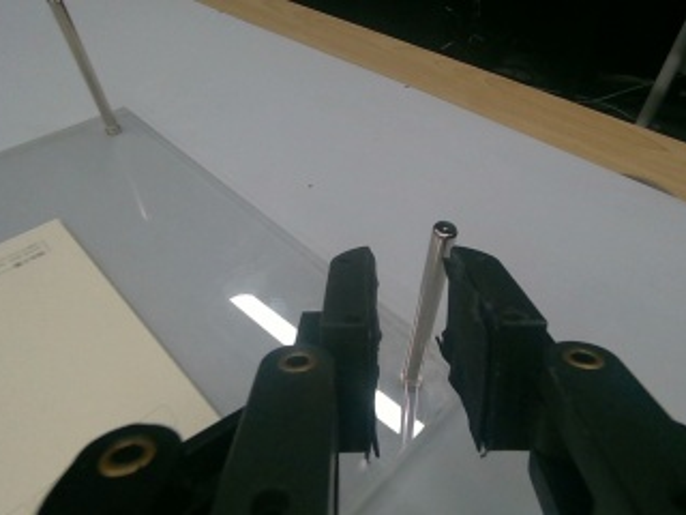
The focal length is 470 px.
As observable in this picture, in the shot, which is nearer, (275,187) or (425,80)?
(275,187)

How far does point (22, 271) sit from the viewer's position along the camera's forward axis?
195mm

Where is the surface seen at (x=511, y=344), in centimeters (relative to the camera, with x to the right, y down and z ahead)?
(2.6, 1.3, 7.1)

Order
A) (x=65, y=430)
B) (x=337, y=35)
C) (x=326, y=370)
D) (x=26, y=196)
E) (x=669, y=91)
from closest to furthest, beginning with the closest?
(x=326, y=370)
(x=65, y=430)
(x=26, y=196)
(x=337, y=35)
(x=669, y=91)

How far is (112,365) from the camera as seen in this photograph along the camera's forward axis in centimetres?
16.4

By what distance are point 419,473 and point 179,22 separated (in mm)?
384

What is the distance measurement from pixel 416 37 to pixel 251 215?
1.418 m

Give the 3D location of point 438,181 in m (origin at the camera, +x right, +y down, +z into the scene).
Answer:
(0.049, -0.039, 0.236)

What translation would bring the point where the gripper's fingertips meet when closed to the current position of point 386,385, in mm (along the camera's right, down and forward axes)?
(0, 37, 46)

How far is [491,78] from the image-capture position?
357 mm

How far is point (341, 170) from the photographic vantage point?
24.1 centimetres

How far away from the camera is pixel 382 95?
298mm

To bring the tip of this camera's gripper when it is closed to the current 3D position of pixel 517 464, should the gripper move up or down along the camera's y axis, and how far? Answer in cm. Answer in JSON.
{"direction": "down", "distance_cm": 5.7}

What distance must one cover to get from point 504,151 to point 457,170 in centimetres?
3.4

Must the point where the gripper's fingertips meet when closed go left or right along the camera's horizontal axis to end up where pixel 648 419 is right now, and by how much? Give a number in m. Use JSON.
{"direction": "right", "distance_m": 0.021}

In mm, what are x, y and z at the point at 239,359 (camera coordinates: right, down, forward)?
(-36, 36, 165)

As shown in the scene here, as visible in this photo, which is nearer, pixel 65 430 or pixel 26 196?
pixel 65 430

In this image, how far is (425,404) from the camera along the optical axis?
0.500 feet

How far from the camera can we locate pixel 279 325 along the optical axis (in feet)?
0.574

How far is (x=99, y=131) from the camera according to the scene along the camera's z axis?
0.883 feet

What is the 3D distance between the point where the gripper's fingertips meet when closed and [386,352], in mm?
61

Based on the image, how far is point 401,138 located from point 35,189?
187mm

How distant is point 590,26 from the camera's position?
1.422 metres

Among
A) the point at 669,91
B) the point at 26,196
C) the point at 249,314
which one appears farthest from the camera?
the point at 669,91

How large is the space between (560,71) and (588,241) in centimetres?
164.3

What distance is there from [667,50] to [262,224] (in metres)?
1.644
